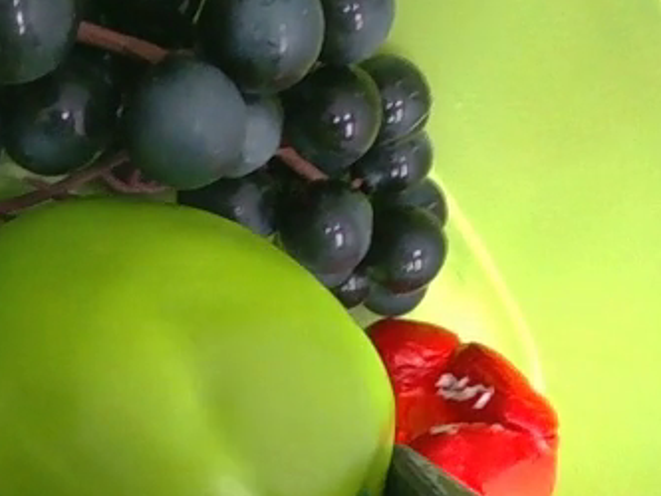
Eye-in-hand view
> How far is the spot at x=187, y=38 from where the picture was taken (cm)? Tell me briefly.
Approximately 13.1 cm.
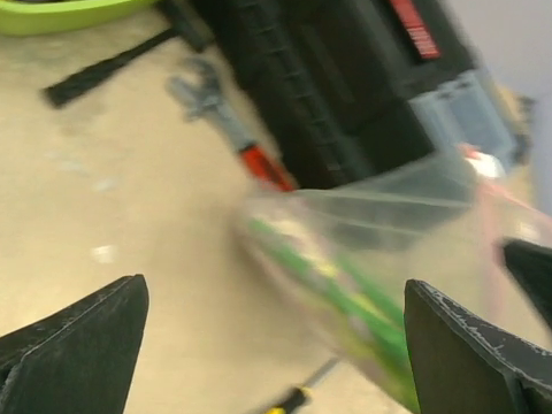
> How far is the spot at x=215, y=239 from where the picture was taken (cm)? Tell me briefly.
Approximately 54.9 cm.
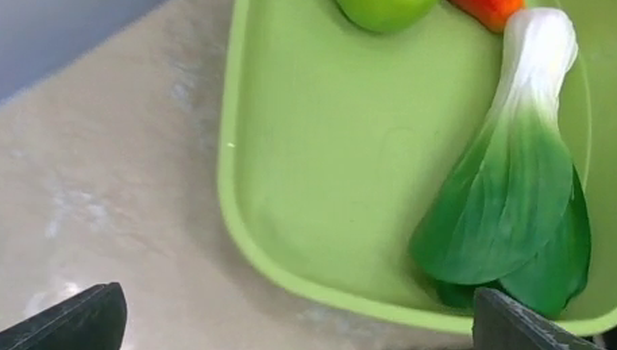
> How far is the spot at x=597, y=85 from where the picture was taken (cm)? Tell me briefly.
Approximately 43.4 cm.
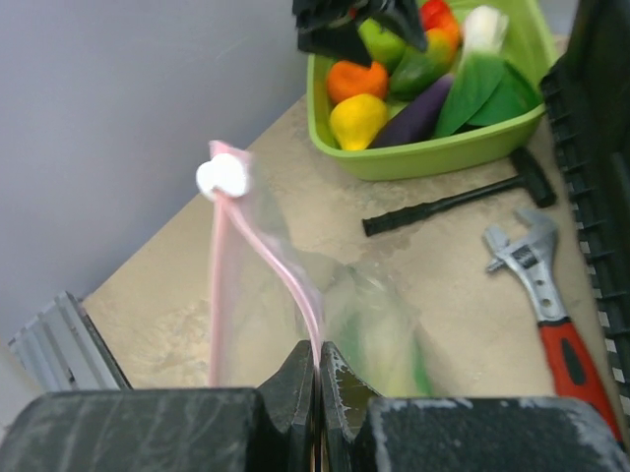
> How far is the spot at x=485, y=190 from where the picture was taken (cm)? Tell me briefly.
Approximately 46.6 cm.
